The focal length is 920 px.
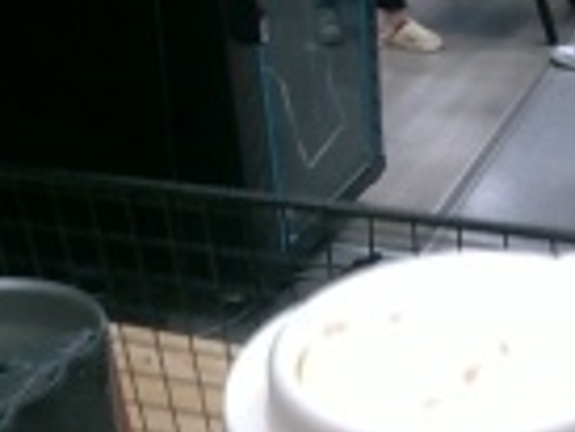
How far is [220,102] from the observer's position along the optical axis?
1478 mm

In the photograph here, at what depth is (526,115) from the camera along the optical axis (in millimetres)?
2535

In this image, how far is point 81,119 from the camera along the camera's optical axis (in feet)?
4.660

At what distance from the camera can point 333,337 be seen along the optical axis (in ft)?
0.501

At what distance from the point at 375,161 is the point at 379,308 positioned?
1.983 m

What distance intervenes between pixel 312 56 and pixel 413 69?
1261 millimetres

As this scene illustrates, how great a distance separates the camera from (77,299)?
0.875 ft

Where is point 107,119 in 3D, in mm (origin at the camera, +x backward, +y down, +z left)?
(-1400, -133, 244)

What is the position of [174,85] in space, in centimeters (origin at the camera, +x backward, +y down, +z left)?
(-138.7, -18.2, 15.1)

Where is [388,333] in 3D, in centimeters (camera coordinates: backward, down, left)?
(-15.2, 2.0, -1.7)

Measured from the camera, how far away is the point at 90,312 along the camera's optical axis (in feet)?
0.860

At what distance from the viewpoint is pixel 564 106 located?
100.71 inches

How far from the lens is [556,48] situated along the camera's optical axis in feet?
10.054

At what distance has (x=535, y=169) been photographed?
2202 millimetres
